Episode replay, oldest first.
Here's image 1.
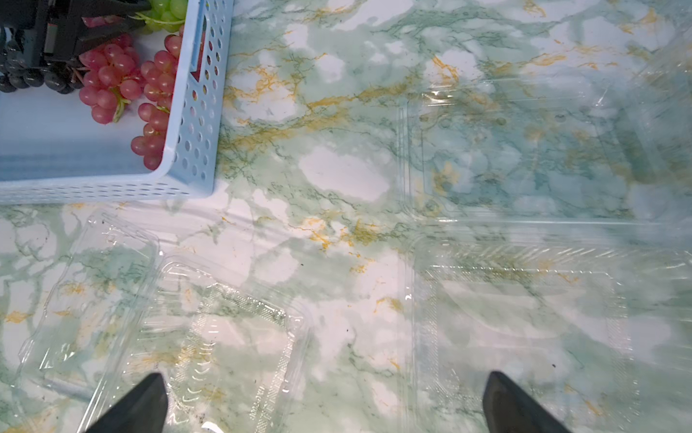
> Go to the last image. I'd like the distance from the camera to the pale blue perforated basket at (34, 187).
25.1cm.
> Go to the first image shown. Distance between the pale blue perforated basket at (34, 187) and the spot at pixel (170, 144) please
13.9cm.
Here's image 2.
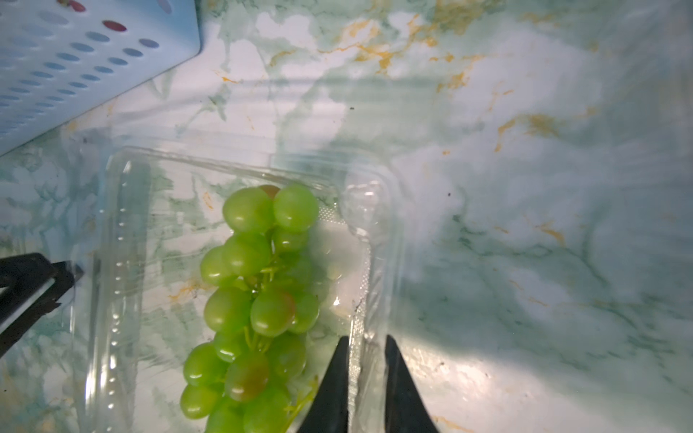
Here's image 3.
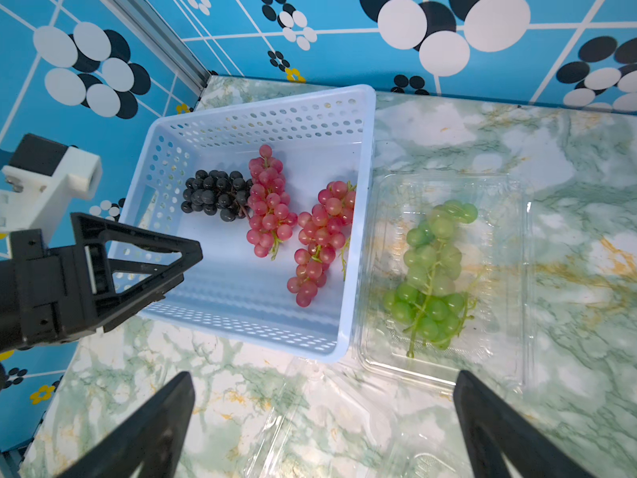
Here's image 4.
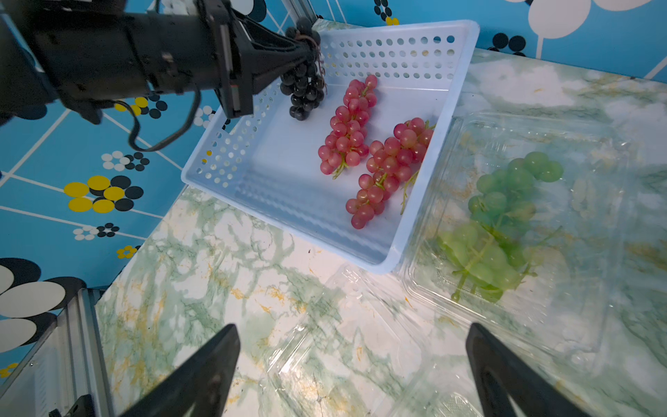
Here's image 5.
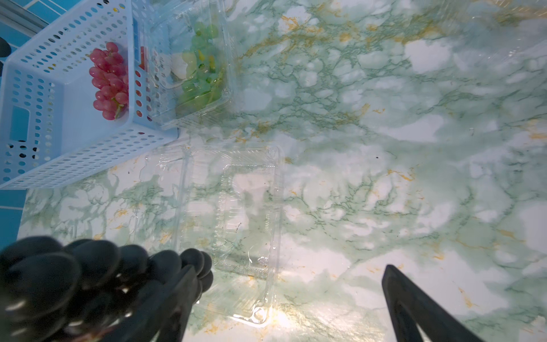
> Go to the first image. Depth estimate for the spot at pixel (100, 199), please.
30.0cm.
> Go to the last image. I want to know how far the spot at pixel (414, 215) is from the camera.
20.7cm.
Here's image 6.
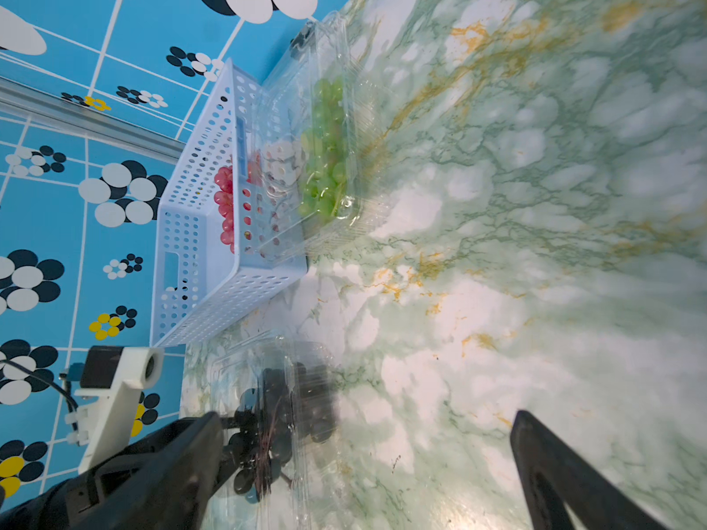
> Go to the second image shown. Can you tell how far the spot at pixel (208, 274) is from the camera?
11.5cm.
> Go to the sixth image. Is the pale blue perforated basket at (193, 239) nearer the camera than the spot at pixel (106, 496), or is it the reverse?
The spot at pixel (106, 496).
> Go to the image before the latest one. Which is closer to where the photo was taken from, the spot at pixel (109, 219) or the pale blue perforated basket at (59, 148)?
The spot at pixel (109, 219).
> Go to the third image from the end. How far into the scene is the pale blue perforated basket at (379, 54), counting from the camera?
31.1cm.
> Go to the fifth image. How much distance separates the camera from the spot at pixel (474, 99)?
20.9cm.
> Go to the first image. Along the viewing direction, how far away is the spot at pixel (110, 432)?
7.5cm.
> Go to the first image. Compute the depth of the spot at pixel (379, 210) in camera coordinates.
28.6cm.
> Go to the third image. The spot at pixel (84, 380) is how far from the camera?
41.8cm.
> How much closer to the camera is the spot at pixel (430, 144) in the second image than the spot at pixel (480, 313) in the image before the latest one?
6.6cm.
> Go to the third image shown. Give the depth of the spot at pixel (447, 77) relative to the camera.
33.3cm.
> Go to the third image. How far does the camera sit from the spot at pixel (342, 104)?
30.0cm.
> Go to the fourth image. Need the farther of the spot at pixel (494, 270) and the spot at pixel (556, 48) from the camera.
The spot at pixel (556, 48).
